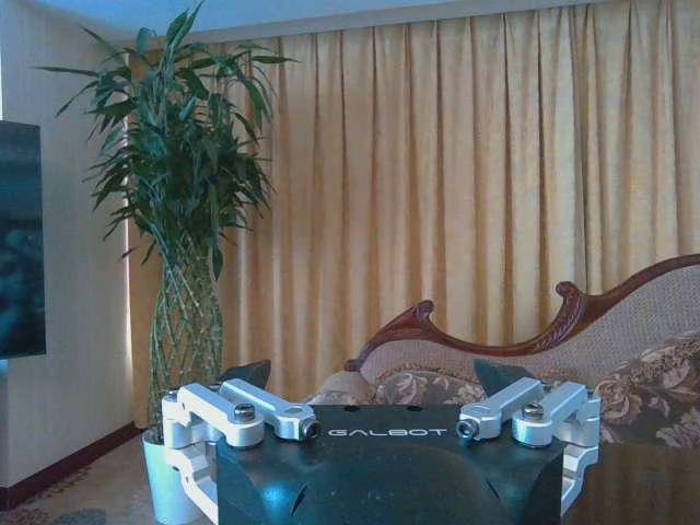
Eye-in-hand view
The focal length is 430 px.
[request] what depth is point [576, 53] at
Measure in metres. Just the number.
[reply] 2.12
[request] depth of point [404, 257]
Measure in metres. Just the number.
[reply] 2.29
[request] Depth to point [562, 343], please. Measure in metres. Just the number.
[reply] 1.66
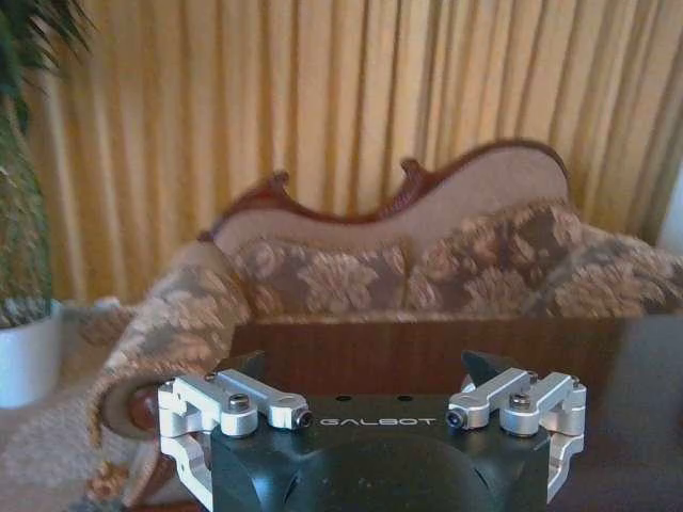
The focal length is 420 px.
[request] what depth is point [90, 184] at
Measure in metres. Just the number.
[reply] 2.06
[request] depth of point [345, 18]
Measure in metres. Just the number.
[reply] 2.02
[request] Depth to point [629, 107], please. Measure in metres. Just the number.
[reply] 2.44
